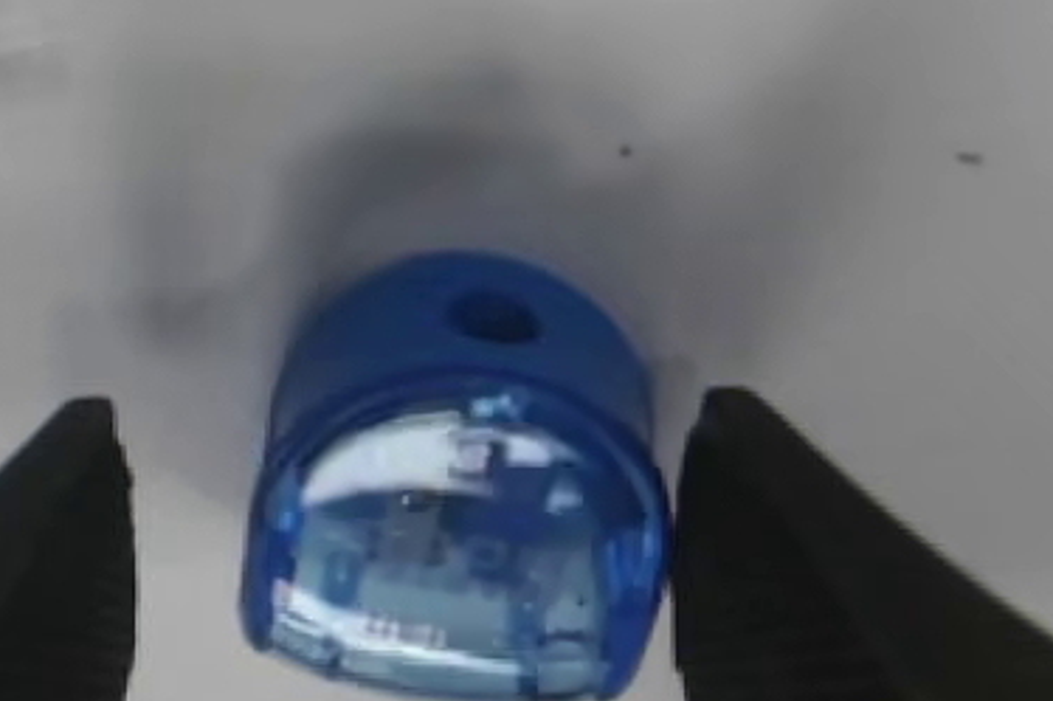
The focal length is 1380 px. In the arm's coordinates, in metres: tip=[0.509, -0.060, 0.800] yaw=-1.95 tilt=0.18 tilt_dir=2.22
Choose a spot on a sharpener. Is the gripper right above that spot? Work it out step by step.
Sharpener: at (460, 488)
Spot straight below the gripper: (395, 438)
Gap right in the picture: about 0.006 m
Gap up in the picture: about 0.001 m
Picture right, in the arm's axes = (cos(yaw), sin(yaw)) = (cos(-1.95), sin(-1.95)) = (-0.370, -0.929)
Picture up, in the arm's axes = (-sin(yaw), cos(yaw)) = (0.929, -0.370)
Move = gap right * picture right + gap up * picture up = 0.006 * (-0.370, -0.929) + 0.001 * (0.929, -0.370) = (-0.001, -0.006) m
New position = tip + move = (0.509, -0.060) + (-0.001, -0.006) = (0.508, -0.066) m
Length of the move = sqrt((-0.001)^2 + (-0.006)^2) = 0.006 m
Lined up (within 0.02 m)? 0.006 < 0.02, so yes
